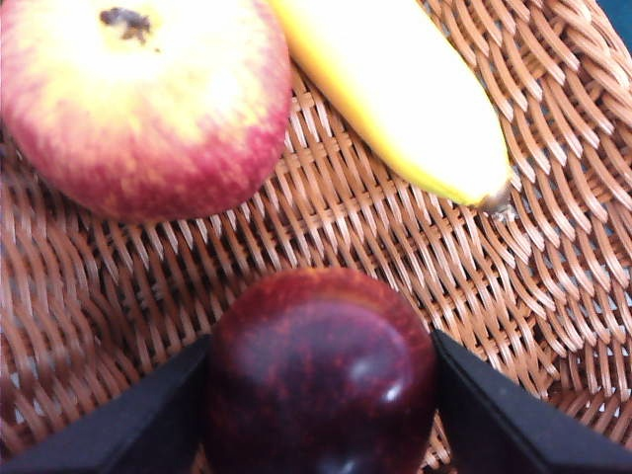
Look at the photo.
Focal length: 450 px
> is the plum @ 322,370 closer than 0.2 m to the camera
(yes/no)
yes
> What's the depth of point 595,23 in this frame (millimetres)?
123 mm
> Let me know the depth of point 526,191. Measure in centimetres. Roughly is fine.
15 cm
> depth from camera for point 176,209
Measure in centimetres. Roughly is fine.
11 cm
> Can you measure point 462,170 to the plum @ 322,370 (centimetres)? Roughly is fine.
7 cm
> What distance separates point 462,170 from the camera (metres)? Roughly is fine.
0.13 m
